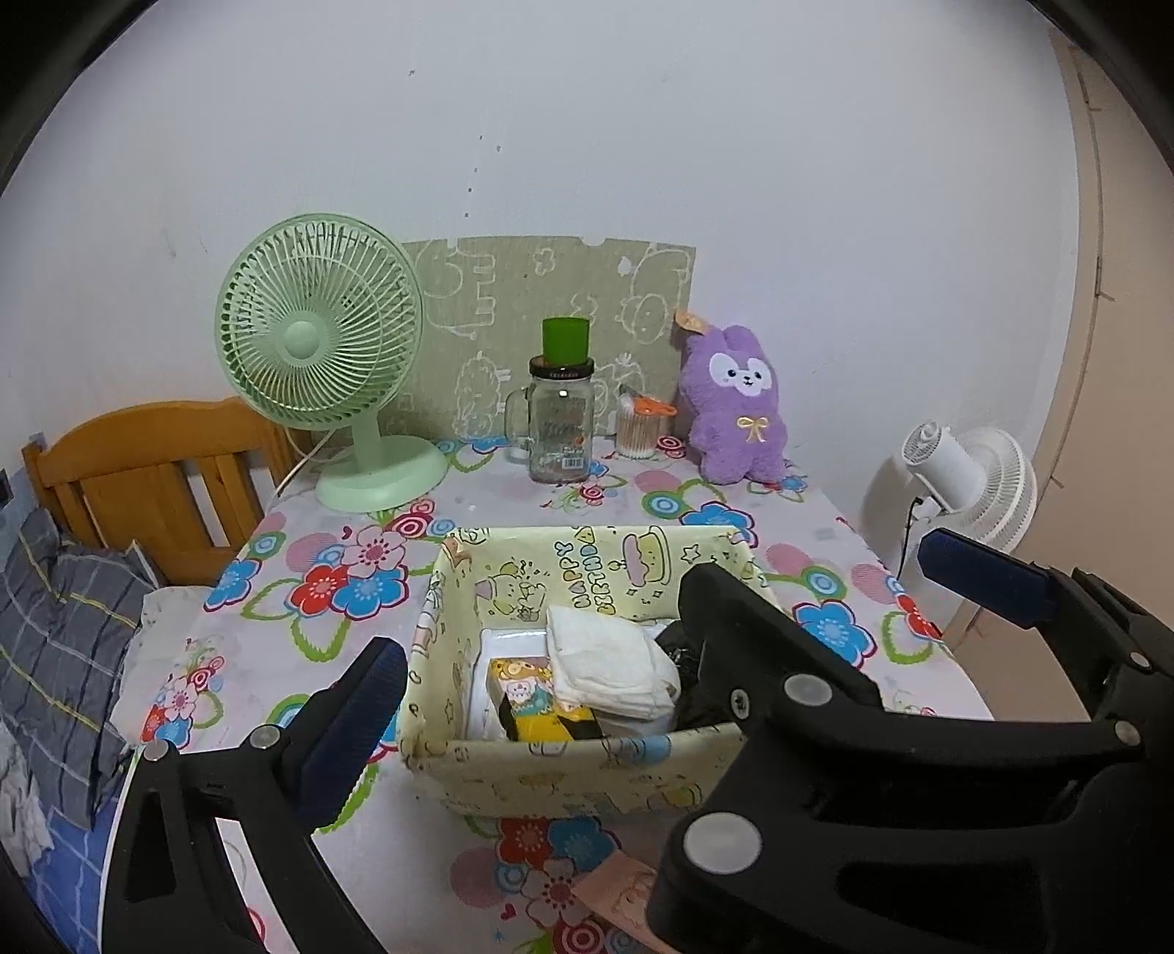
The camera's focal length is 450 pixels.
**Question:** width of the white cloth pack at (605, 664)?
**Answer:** 3.1 in.

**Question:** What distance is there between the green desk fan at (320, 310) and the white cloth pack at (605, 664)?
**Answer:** 14.0 in.

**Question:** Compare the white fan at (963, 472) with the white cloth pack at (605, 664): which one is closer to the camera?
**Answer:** The white cloth pack.

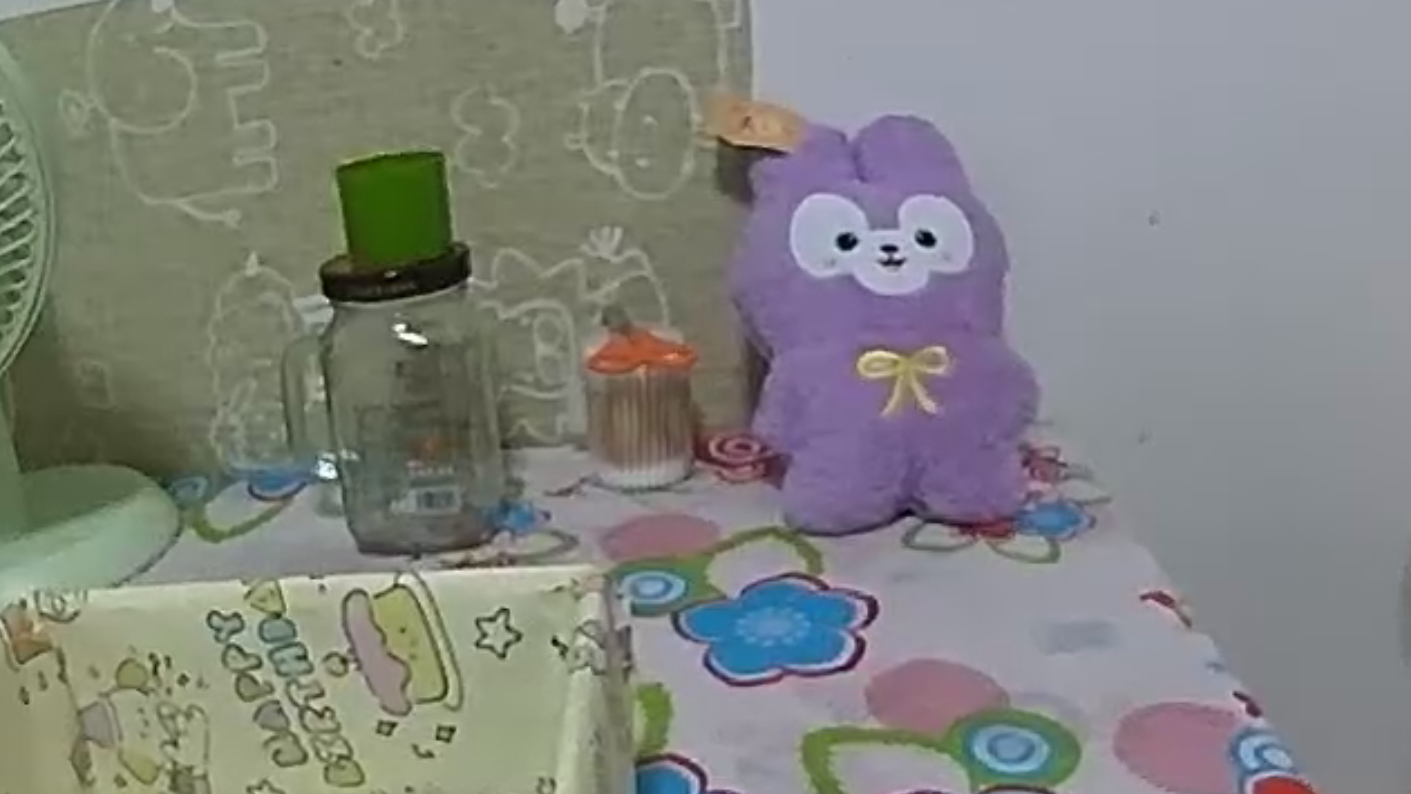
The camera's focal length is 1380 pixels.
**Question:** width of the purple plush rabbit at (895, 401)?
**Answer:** 4.7 in.

